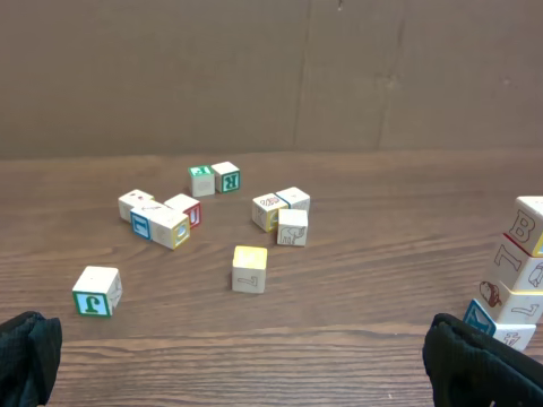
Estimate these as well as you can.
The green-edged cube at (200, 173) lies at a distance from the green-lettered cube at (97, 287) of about 223 millimetres.
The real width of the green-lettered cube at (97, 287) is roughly 41 millimetres.
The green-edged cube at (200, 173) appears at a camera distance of 482 millimetres.
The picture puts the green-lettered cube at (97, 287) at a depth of 301 millimetres.
